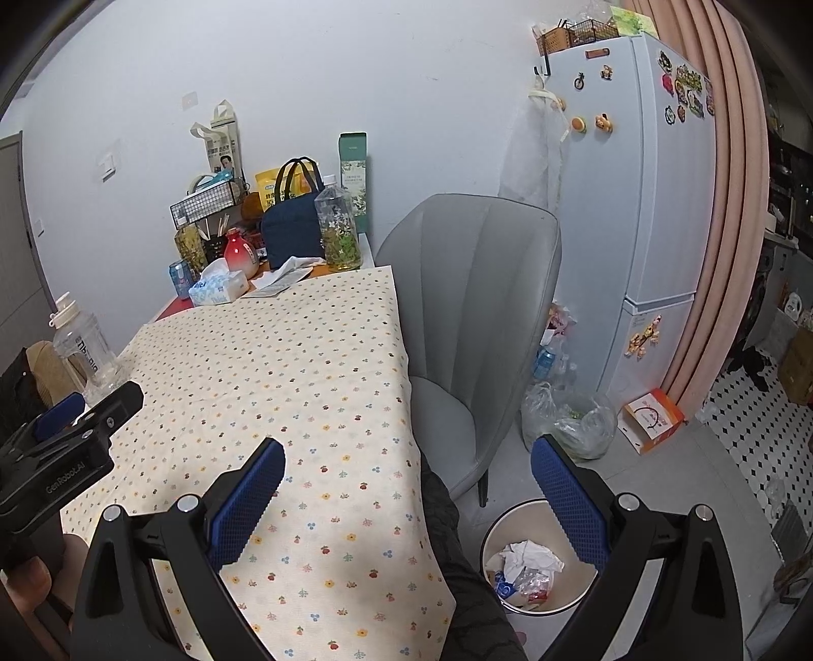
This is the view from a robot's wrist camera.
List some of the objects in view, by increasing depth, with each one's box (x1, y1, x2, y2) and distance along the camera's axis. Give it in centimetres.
clear plastic bag: [513, 567, 554, 605], 53.8 cm
white trash can: [480, 499, 597, 616], 55.8 cm
tissue pack: [189, 258, 248, 307], 62.6 cm
gray chair: [376, 194, 561, 506], 63.1 cm
clear plastic bottle: [315, 175, 362, 271], 63.4 cm
blue can: [169, 260, 194, 299], 70.1 cm
navy blue tote bag: [261, 157, 324, 269], 71.8 cm
red jar: [224, 228, 259, 279], 72.4 cm
green box: [338, 132, 368, 233], 84.5 cm
clear plastic bag: [521, 383, 617, 460], 88.9 cm
orange cardboard box: [618, 388, 685, 454], 94.6 cm
clear plastic bag: [498, 76, 570, 214], 98.0 cm
blue can: [533, 347, 556, 380], 104.2 cm
clear plastic bottle: [547, 352, 569, 390], 109.2 cm
clear plastic bottle: [564, 361, 578, 390], 112.6 cm

